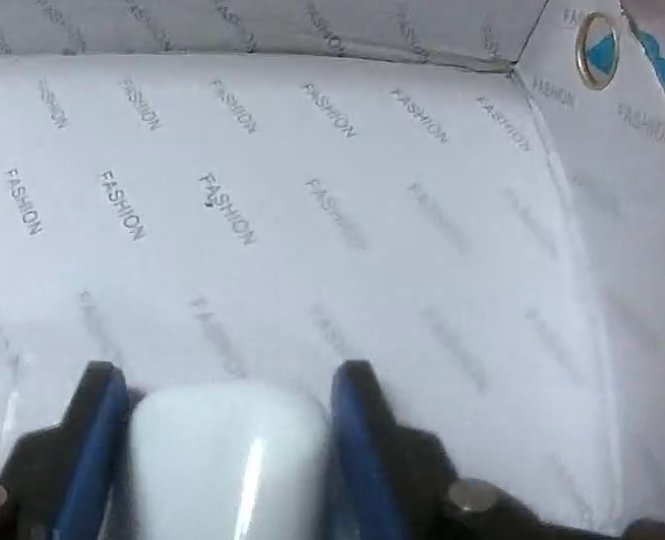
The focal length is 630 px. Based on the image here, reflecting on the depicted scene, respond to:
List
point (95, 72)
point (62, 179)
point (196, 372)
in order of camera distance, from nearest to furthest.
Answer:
point (196, 372)
point (62, 179)
point (95, 72)

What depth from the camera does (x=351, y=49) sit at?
18.6 centimetres

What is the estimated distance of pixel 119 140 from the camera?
0.17m

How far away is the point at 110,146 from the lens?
0.16 m

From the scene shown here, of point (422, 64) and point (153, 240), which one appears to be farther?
point (422, 64)

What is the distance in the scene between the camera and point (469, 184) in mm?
169

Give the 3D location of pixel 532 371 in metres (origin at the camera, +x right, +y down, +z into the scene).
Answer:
(0.046, 0.023, 0.138)

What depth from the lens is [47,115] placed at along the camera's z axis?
0.552 ft

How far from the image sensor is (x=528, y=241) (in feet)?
0.53

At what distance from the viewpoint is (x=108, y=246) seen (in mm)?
145

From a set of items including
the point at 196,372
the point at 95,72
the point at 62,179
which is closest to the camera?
the point at 196,372

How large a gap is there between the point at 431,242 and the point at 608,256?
0.146ft

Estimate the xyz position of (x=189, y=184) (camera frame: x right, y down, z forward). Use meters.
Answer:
(-0.037, -0.022, 0.159)

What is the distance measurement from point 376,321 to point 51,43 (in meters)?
0.13

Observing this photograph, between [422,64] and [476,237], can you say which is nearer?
[476,237]

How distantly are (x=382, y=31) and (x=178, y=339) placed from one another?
11.0 centimetres

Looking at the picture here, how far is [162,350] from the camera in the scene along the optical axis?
13.2 cm

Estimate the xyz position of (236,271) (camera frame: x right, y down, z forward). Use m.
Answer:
(-0.022, 0.000, 0.146)

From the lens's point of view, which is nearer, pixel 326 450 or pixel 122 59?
pixel 326 450

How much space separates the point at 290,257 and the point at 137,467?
0.215 feet

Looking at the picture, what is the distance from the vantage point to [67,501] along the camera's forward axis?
0.258 feet

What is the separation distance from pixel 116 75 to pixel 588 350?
0.509 feet

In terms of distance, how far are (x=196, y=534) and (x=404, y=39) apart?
15.0cm
